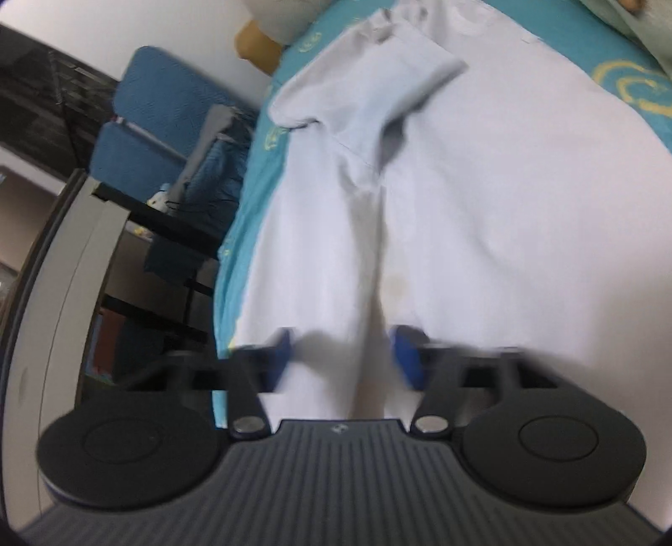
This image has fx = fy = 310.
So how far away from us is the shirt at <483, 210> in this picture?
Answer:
Around 149 mm.
